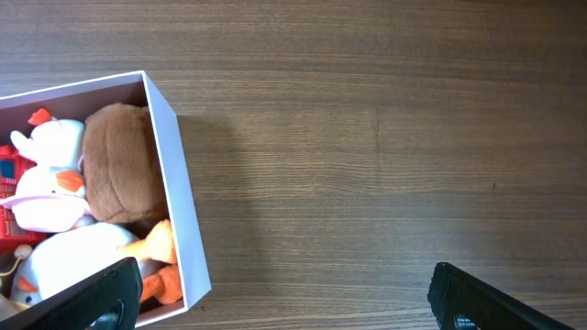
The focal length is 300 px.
the brown toy at (x=125, y=188) from gripper fingertips = 7.5 in
